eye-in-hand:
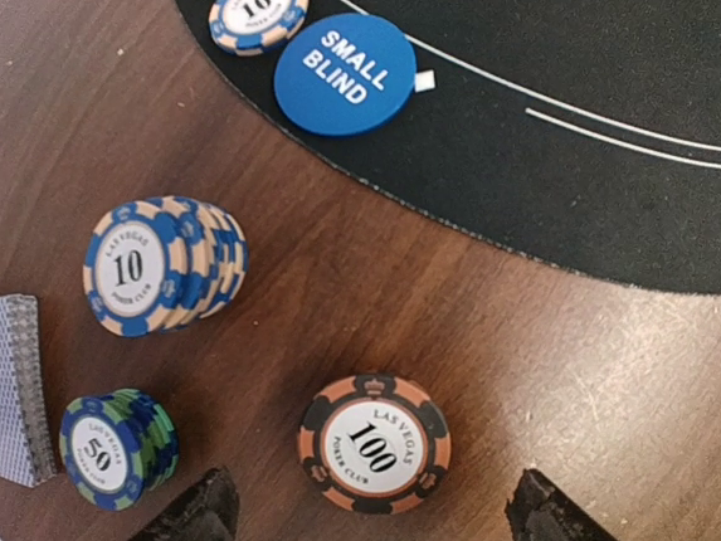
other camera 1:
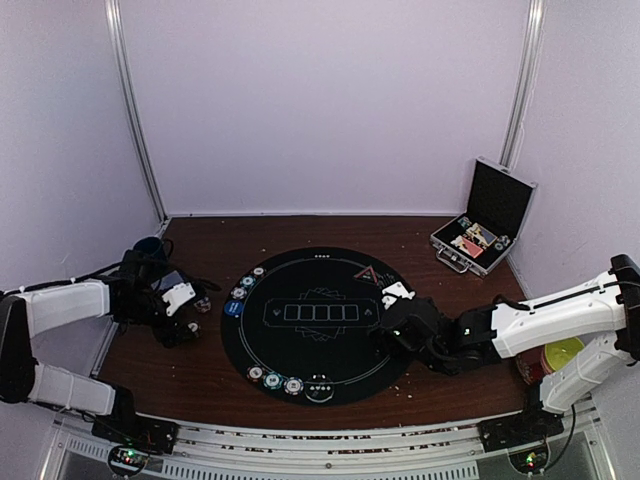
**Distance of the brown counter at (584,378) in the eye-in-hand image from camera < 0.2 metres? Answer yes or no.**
yes

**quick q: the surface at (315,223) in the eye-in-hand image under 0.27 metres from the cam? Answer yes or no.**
yes

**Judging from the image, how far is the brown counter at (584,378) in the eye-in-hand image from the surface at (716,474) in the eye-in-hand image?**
0.073 metres

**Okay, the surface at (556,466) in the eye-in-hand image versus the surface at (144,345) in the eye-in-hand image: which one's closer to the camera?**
the surface at (556,466) in the eye-in-hand image

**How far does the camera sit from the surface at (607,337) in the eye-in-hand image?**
0.116 metres

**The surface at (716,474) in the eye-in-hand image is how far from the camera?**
0.103 metres

